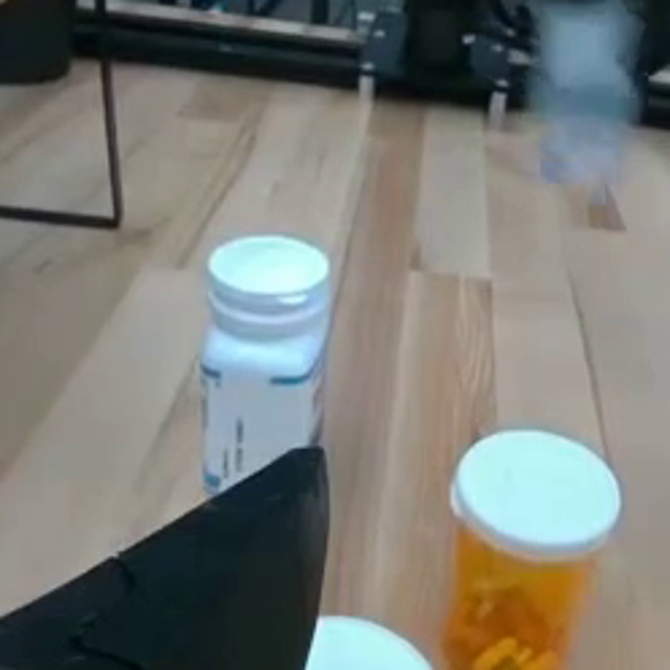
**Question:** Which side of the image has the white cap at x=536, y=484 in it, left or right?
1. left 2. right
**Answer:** 2.

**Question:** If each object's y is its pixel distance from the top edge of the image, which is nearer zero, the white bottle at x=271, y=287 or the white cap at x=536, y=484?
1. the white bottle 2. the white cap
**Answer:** 1.

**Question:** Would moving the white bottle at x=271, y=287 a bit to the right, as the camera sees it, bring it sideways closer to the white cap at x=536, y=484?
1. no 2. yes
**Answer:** 2.

